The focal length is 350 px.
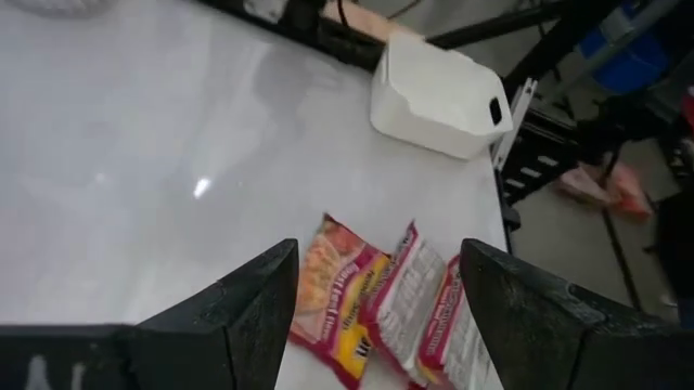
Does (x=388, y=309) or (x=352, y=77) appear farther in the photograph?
(x=352, y=77)

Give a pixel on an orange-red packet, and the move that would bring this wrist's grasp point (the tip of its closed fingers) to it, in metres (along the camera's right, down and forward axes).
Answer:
[338, 307], offset (-0.020, 0.082, 0.216)

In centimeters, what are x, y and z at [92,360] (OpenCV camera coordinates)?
(-2.5, 1.6, 3.4)

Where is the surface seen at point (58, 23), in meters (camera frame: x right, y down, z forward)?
(-0.332, -0.199, 0.395)

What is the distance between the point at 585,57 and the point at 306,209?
2359 millimetres

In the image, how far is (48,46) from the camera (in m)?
0.377

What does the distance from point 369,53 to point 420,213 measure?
27.5cm

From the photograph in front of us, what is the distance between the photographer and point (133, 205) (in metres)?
0.331

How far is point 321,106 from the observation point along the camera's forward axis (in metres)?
0.490

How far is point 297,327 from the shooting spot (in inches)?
12.06

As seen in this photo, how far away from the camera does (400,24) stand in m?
0.679

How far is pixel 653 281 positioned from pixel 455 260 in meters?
2.106

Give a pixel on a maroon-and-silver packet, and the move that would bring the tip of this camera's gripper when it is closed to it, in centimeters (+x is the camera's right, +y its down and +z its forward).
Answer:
[418, 324], offset (5.4, 10.0, 22.0)

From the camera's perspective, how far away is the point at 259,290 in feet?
0.234

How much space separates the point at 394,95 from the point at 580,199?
1918mm

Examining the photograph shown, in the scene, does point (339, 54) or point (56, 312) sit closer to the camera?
point (56, 312)

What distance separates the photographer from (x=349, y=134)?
484mm

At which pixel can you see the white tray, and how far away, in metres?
(440, 92), 0.535 metres

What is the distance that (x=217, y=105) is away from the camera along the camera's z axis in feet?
1.391

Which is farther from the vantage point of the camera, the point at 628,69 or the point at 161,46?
the point at 628,69
